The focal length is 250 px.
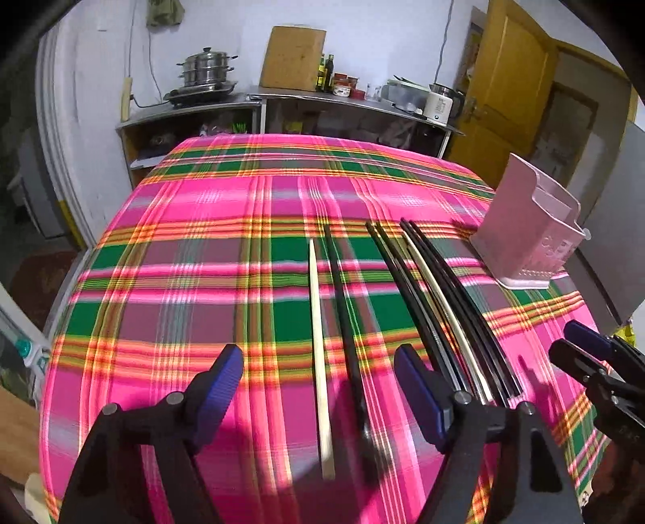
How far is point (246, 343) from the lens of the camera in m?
0.162

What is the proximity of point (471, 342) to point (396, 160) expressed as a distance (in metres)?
0.418

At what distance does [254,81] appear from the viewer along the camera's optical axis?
43.08 inches

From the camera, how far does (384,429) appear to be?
135mm

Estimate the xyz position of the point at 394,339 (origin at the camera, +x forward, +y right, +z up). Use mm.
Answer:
(182, 57, -44)

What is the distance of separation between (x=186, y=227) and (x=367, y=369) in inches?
8.64

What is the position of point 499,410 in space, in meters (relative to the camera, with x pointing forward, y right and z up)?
(0.061, 0.064, -0.046)

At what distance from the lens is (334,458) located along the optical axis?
0.395ft

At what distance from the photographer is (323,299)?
0.197m

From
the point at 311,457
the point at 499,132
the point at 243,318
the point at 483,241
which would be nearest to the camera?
the point at 311,457

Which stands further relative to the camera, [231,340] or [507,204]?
[507,204]

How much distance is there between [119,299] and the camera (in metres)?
0.161

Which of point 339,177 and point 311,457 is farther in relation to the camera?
point 339,177

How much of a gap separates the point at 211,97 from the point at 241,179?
0.946m

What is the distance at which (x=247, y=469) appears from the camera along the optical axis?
0.355 feet

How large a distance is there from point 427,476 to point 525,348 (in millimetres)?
172

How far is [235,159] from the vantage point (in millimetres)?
357

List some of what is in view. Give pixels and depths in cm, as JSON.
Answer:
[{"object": "pale chopstick", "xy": [319, 343], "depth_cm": 16.9}, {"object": "holder", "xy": [528, 242], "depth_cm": 20.0}, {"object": "black chopstick", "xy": [343, 315], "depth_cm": 18.7}, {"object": "plaid tablecloth", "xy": [202, 282], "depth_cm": 18.8}]
